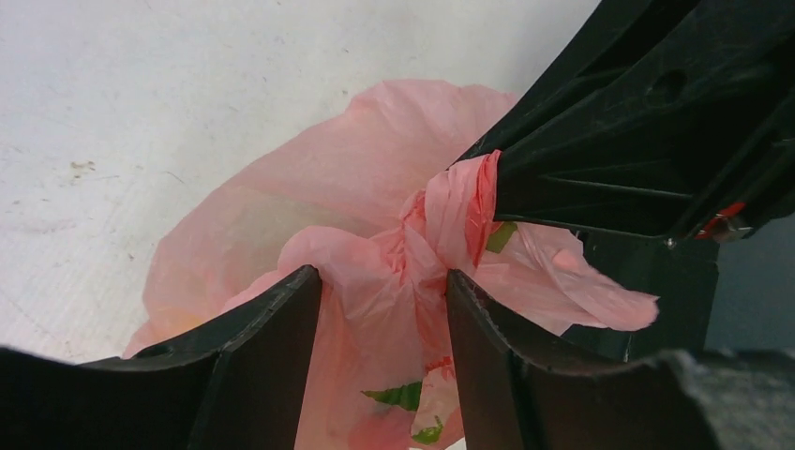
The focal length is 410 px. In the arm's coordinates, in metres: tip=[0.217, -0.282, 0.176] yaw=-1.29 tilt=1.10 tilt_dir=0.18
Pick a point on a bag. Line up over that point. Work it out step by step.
Bag: at (394, 309)
Where the gripper would land: (381, 276)
Offset right in the picture ≈ 0.005 m
Offset up in the picture ≈ -0.012 m
Picture right, in the arm's axes = (cos(yaw), sin(yaw)) = (cos(-1.29), sin(-1.29)) = (0.277, -0.961)
Picture up, in the arm's axes = (-sin(yaw), cos(yaw)) = (0.961, 0.277)
Move = offset right * picture right + offset up * picture up = 0.005 * (0.277, -0.961) + (-0.012) * (0.961, 0.277) = (-0.010, -0.008) m
Target = tip + move = (0.217, -0.282) + (-0.010, -0.008) = (0.207, -0.290) m
Length of the move = sqrt((-0.010)^2 + (-0.008)^2) = 0.013 m
Lined up before moving (within 0.02 m)? 0.013 < 0.02, so yes
